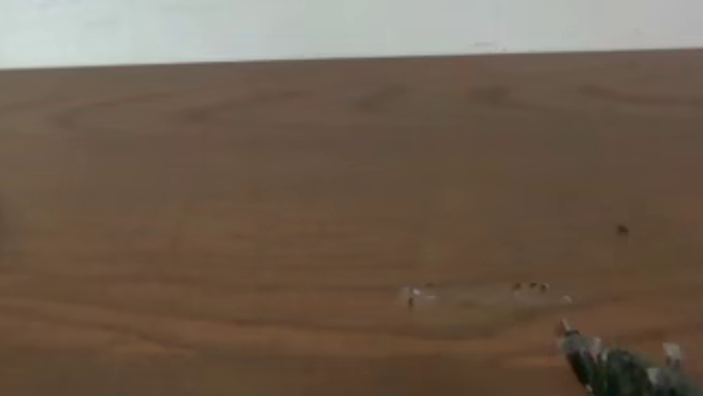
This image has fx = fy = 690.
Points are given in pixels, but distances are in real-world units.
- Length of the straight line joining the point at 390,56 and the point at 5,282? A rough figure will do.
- 36 cm
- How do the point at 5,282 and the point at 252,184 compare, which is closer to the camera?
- The point at 5,282
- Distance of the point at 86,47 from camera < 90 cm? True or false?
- True
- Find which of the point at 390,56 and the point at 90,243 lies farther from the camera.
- The point at 390,56
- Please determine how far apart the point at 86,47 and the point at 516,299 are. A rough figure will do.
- 42 cm
